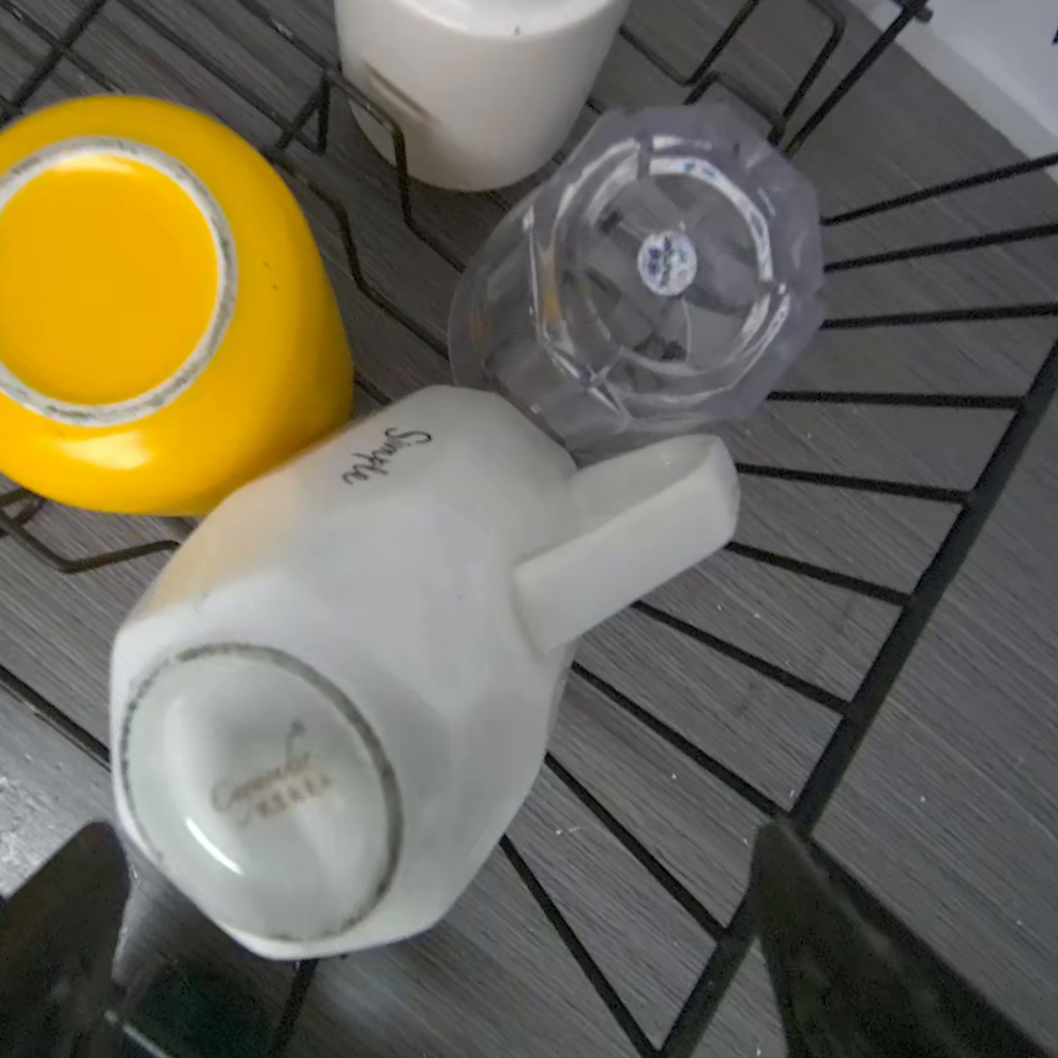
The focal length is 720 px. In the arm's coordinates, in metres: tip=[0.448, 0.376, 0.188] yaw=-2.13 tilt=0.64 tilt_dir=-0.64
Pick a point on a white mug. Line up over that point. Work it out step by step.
White mug: at (343, 650)
Spot straight below the gripper: (453, 836)
Offset right in the image ≈ -0.015 m
Offset up in the image ≈ 0.025 m
Image right, in the arm's axes = (cos(yaw), sin(yaw)) = (cos(-2.13), sin(-2.13)) = (-0.531, -0.848)
Image up, in the arm's axes = (-sin(yaw), cos(yaw)) = (0.848, -0.531)
Move = offset right * image right + offset up * image up = -0.015 * (-0.531, -0.848) + 0.025 * (0.848, -0.531) = (0.029, -0.001) m
New position = tip + move = (0.448, 0.376) + (0.029, -0.001) = (0.477, 0.375) m
Length of the move = sqrt(0.029^2 + (-0.001)^2) = 0.029 m
Lined up before moving (within 0.02 m)? 0.029 >= 0.02, so no
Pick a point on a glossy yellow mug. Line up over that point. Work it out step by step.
Glossy yellow mug: at (107, 312)
Spot straight below the gripper: (453, 836)
Offset right in the image ≈ -0.062 m
Offset up in the image ≈ 0.078 m
Image right, in the arm's axes = (cos(yaw), sin(yaw)) = (cos(-2.13), sin(-2.13)) = (-0.531, -0.848)
Image up, in the arm's axes = (-sin(yaw), cos(yaw)) = (0.848, -0.531)
Move = offset right * image right + offset up * image up = -0.062 * (-0.531, -0.848) + 0.078 * (0.848, -0.531) = (0.099, 0.011) m
New position = tip + move = (0.448, 0.376) + (0.099, 0.011) = (0.547, 0.387) m
Length of the move = sqrt(0.099^2 + 0.011^2) = 0.100 m
Lined up before moving (within 0.02 m)? 0.100 >= 0.02, so no
